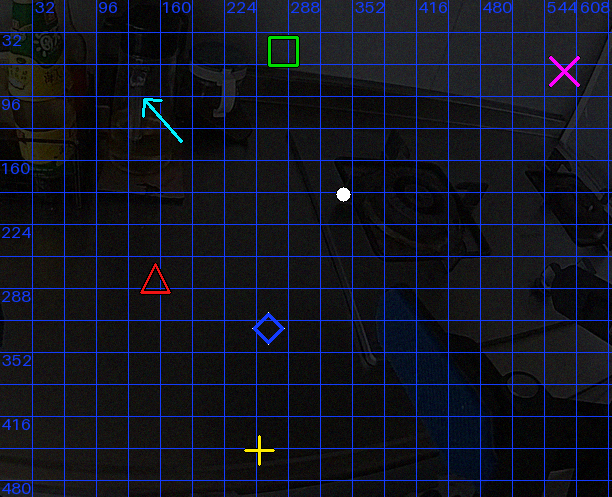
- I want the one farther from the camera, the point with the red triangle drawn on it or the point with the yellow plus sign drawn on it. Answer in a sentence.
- The point with the red triangle drawn on it, I'd say.
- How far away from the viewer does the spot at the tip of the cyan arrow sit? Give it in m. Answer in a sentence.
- I'd estimate 0.458 metres.
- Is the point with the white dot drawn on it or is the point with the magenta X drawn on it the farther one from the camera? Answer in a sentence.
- The point with the magenta X drawn on it sits farther back.
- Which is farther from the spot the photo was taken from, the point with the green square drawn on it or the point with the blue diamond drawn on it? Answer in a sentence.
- I think the point with the green square drawn on it.
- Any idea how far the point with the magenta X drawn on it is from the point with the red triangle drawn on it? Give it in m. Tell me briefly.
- Estimated: 0.990 metres.
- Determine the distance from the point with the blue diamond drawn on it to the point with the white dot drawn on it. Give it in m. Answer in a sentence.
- The distance is about 0.214 metres.
